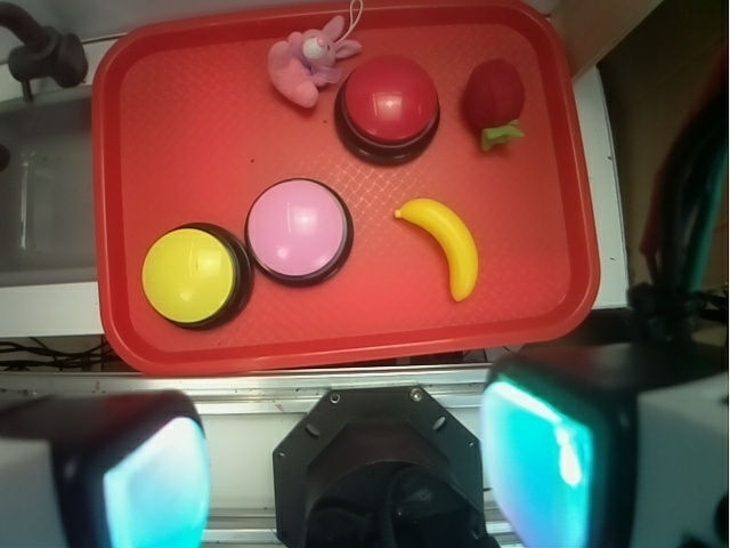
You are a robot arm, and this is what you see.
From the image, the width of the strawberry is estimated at 5 cm.
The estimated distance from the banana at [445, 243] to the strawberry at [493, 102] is 12 cm.
